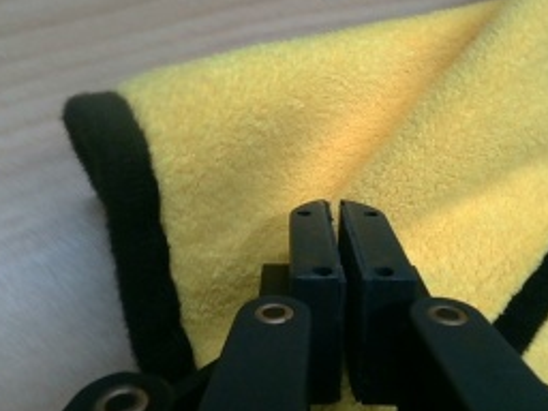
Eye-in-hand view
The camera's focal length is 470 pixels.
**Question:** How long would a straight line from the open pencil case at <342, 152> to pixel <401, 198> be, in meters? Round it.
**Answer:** Not found.

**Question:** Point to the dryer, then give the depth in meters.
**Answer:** No dryer in this image.

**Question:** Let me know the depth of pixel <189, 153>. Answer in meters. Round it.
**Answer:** 0.10 m.

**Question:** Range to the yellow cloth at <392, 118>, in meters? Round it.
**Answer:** 0.14 m.

